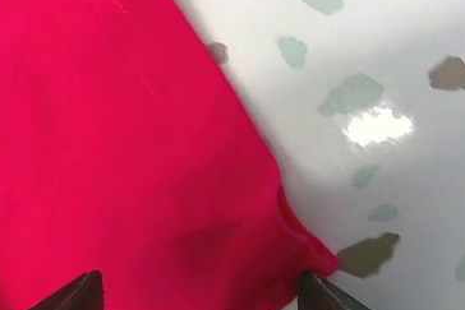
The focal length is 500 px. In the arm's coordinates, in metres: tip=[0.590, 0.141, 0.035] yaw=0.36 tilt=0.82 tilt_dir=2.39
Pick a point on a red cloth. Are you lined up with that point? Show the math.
Red cloth: at (61, 134)
Going straight down, the gripper lands at: (219, 273)
Error right in the image: about -0.059 m
Error up in the image: about 0.045 m
Image right, in the arm's axes = (cos(yaw), sin(yaw)) = (cos(0.36), sin(0.36)) = (0.936, 0.352)
Image up, in the arm's axes = (-sin(yaw), cos(yaw)) = (-0.352, 0.936)
Move = error right * image right + error up * image up = -0.059 * (0.936, 0.352) + 0.045 * (-0.352, 0.936) = (-0.071, 0.021) m
New position = tip + move = (0.590, 0.141) + (-0.071, 0.021) = (0.519, 0.162) m
Distance to move = sqrt((-0.071)^2 + 0.021^2) = 0.074 m
Lined up (within 0.02 m)? 0.074 >= 0.02, so no
